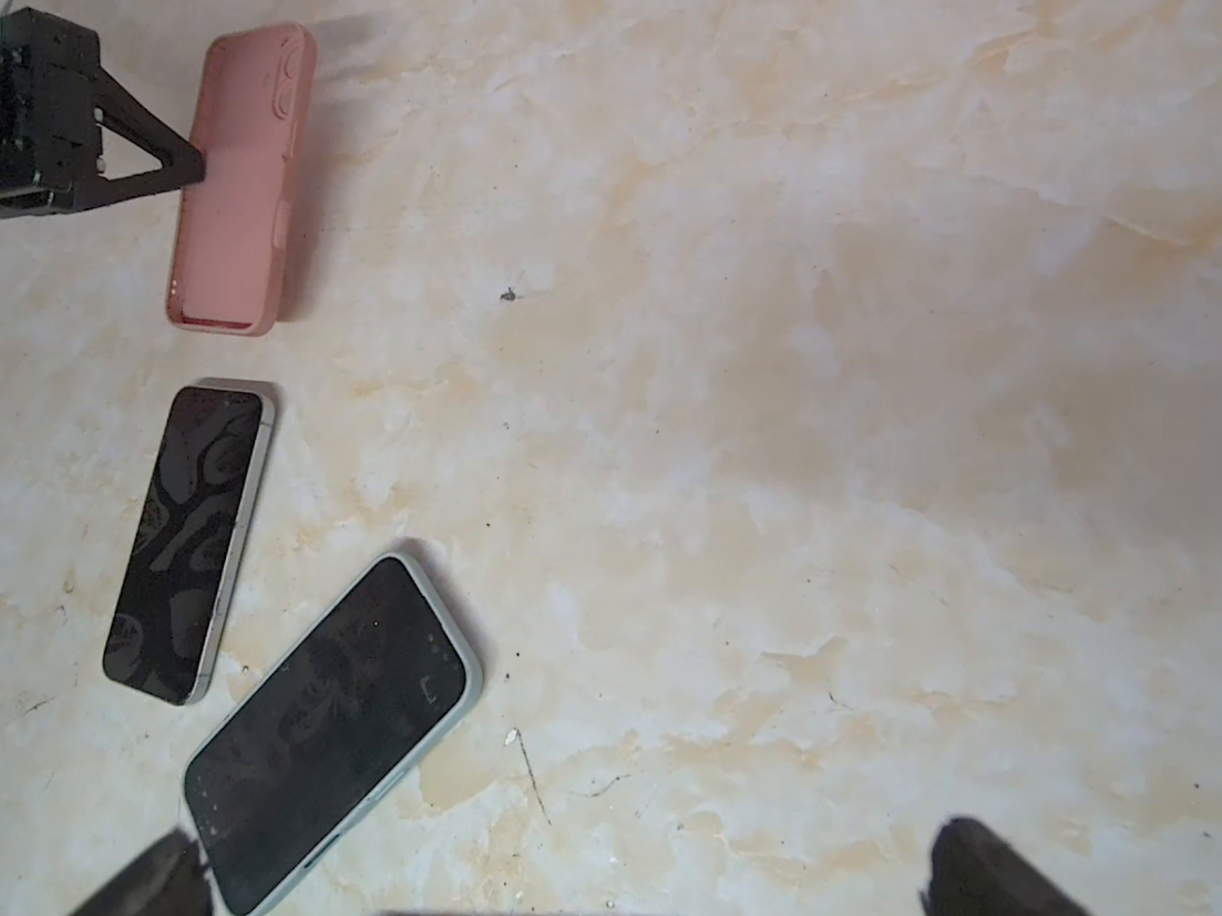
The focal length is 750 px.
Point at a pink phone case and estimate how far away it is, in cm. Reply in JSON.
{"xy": [223, 281], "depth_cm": 37.9}
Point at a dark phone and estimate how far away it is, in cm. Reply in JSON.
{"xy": [378, 678], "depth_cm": 31.2}
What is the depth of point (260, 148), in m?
0.379
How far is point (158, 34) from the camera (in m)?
0.521
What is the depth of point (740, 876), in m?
0.250
